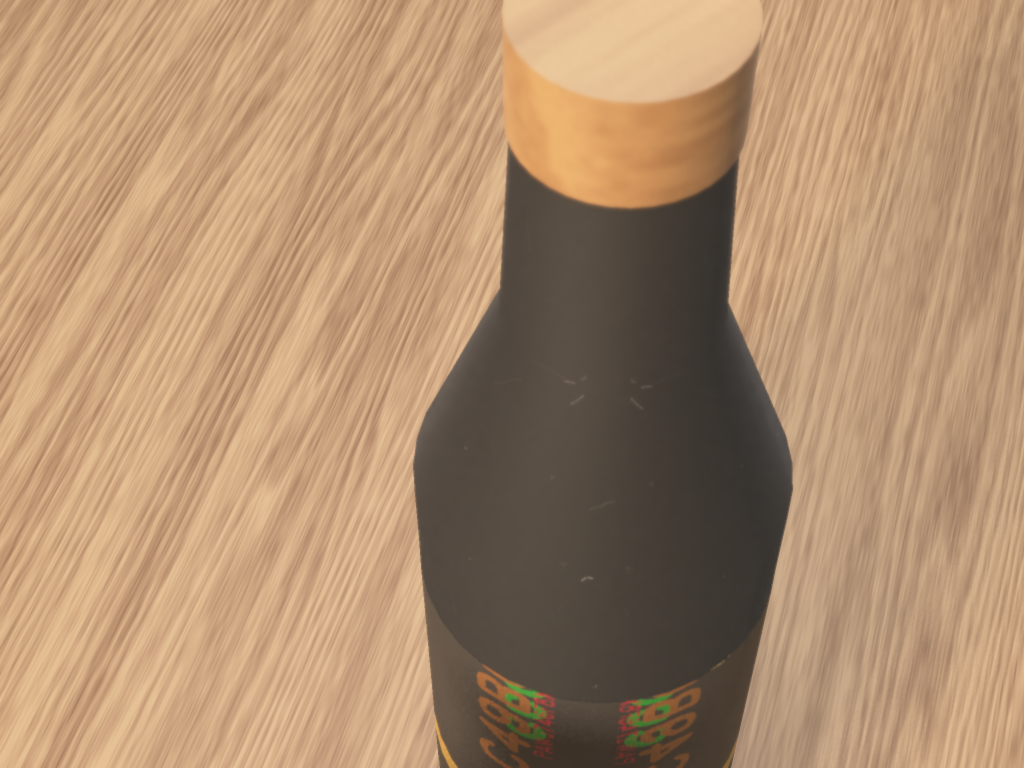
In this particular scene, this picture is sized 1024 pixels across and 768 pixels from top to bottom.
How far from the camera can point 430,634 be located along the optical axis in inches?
11.85

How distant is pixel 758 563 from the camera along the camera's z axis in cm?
26.3

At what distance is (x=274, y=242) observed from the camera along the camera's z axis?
1.596 ft

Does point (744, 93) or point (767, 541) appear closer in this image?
point (744, 93)

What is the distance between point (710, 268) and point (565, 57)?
3.9 centimetres

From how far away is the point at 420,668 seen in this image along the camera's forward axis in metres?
0.41

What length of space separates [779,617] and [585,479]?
7.32 inches

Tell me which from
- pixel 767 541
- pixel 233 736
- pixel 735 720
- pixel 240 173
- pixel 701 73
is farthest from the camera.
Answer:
pixel 240 173

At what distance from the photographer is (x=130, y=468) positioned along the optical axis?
1.447 feet

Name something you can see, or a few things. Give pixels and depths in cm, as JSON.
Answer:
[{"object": "bottle", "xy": [606, 411], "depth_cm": 23.5}]

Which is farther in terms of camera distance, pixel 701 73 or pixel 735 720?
pixel 735 720

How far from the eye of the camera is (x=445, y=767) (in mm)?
339

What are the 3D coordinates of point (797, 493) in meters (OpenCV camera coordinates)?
(0.072, 0.027, 0.436)

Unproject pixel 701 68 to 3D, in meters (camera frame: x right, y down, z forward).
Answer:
(0.021, -0.035, 0.194)

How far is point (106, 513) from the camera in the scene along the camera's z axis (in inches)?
17.05

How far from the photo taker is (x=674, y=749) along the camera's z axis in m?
0.30

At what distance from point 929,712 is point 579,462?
7.57 inches

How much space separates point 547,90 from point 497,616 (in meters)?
0.10
